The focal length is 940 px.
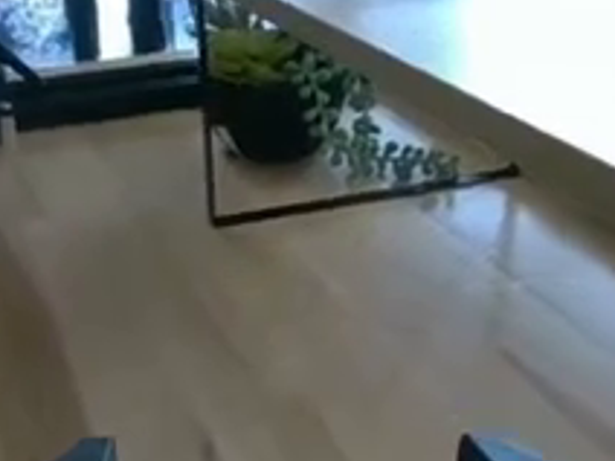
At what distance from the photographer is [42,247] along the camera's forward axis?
518mm

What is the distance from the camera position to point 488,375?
1.321 ft

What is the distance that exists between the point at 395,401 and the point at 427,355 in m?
0.040

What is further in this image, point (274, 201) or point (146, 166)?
point (146, 166)

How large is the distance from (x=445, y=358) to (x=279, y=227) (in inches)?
6.26

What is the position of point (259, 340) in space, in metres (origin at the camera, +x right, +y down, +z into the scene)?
(-0.023, 0.050, 0.427)

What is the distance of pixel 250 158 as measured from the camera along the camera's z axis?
63.7 cm

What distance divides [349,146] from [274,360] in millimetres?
248

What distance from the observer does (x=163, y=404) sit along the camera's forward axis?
1.245 ft

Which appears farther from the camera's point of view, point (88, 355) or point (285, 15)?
point (88, 355)

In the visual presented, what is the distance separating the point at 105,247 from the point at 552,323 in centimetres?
23.9

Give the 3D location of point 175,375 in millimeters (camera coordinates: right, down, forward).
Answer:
(-57, 63, 400)

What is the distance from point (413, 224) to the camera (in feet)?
1.789

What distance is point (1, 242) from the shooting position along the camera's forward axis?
0.522 metres

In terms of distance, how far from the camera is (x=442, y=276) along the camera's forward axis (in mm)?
484

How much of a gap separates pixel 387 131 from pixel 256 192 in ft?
0.337

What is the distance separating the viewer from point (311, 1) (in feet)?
1.244

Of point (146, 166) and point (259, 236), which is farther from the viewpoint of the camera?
point (146, 166)

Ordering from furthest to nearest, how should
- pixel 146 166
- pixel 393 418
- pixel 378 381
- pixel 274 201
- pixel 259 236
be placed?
pixel 146 166 → pixel 274 201 → pixel 259 236 → pixel 378 381 → pixel 393 418

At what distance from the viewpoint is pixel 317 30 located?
356mm

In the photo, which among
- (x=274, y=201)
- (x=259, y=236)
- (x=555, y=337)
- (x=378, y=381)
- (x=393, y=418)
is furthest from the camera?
(x=274, y=201)

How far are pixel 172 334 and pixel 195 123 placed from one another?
313mm

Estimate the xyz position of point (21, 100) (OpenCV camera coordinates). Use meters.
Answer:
(-0.217, -0.099, 0.705)
